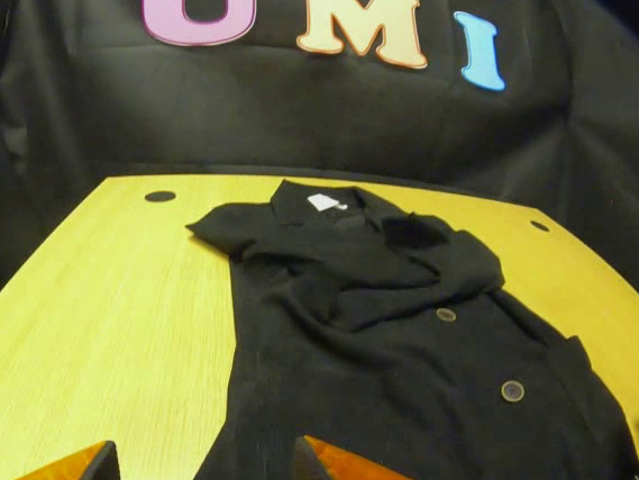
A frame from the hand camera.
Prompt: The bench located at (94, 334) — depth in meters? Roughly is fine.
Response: 0.23 m

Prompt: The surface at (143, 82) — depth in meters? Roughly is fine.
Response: 0.69 m

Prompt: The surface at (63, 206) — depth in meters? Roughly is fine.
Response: 0.76 m

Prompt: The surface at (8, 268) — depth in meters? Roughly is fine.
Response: 0.56 m

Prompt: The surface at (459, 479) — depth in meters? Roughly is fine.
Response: 0.17 m

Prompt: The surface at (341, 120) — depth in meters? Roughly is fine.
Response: 0.84 m

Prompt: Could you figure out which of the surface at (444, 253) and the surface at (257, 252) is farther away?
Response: the surface at (444, 253)

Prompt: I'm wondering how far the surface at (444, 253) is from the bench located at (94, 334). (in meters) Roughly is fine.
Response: 0.37 m

